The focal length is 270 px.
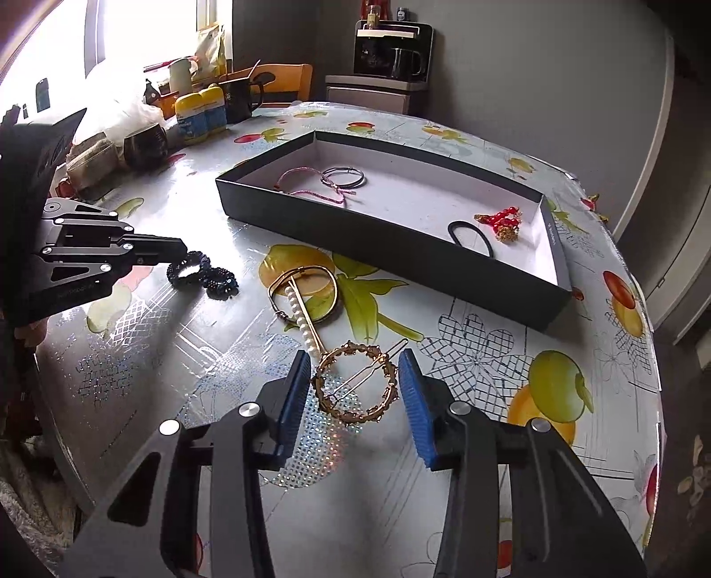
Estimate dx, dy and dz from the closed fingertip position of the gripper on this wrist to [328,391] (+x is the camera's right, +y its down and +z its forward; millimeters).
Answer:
(-13, 15, 4)

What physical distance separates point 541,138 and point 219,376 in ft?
5.048

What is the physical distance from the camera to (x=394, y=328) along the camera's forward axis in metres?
0.162

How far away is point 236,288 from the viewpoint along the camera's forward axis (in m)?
0.178

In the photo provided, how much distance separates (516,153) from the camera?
1.600 feet

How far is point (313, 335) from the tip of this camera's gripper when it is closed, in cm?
3.6

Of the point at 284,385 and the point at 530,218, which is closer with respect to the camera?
the point at 284,385

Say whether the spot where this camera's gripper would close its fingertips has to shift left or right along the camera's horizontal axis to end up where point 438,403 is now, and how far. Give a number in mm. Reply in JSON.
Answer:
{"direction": "right", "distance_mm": 26}

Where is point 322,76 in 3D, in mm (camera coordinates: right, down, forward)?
(-174, -1272, 1246)

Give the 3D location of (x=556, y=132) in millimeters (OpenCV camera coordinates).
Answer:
(1006, -785, 890)

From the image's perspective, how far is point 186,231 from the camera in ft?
0.735

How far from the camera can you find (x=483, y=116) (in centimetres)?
105.0

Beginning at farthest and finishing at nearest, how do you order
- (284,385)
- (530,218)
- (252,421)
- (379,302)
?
(530,218), (379,302), (284,385), (252,421)

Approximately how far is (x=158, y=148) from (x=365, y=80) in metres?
0.960

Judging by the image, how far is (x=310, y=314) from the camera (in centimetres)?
16.7

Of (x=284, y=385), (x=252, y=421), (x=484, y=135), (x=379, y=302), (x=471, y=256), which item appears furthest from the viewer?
(x=484, y=135)

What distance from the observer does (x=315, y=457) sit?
0.110 metres

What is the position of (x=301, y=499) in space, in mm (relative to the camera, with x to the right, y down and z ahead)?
(-23, 93, 95)

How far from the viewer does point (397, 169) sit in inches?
11.79

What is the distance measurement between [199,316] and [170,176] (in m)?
0.305

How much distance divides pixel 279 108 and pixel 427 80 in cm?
90.5

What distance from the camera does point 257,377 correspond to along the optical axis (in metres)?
0.136

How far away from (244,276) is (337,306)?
0.073 m

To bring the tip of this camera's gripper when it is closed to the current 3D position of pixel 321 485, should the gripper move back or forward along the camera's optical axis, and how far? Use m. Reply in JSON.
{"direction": "back", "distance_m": 0.029}

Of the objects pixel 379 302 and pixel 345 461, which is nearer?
pixel 345 461

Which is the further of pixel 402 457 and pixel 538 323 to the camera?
pixel 538 323

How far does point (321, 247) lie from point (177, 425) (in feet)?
0.548
